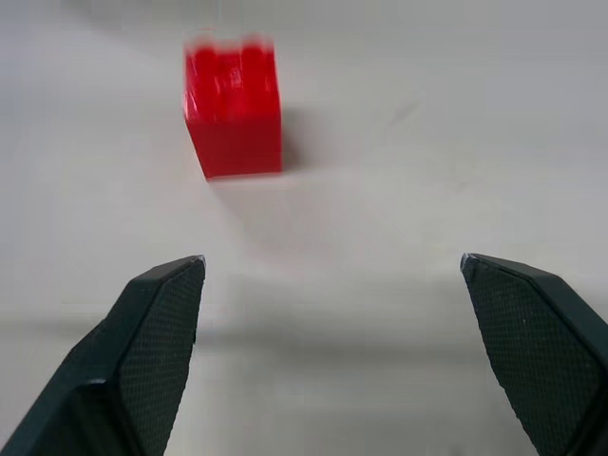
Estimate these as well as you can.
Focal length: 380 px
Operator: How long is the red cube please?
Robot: 4.3 cm
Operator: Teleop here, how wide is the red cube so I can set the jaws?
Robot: 2.9 cm
